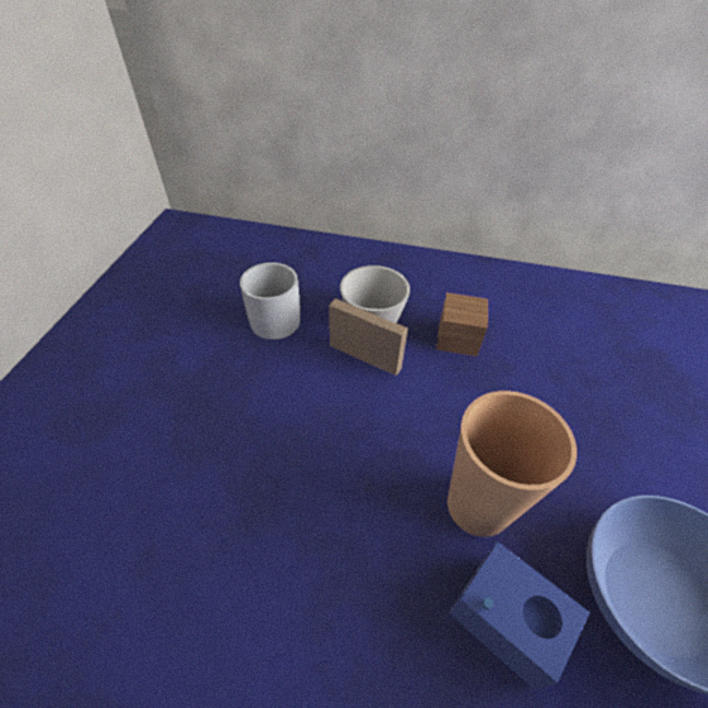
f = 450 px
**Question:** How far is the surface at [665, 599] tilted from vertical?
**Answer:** 90°.

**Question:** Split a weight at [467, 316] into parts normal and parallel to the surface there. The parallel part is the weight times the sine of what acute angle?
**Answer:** 0°.

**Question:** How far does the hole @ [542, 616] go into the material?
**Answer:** 0.4in.

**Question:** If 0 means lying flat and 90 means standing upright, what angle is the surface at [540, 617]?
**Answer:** 0°.

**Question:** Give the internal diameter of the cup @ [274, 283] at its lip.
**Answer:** 2.2in.

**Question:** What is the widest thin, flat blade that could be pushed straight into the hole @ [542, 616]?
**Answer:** 1.0in.

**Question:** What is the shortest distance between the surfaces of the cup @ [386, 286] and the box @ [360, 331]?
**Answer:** 0.3in.

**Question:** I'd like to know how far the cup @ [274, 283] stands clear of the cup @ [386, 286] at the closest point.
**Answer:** 1.8in.

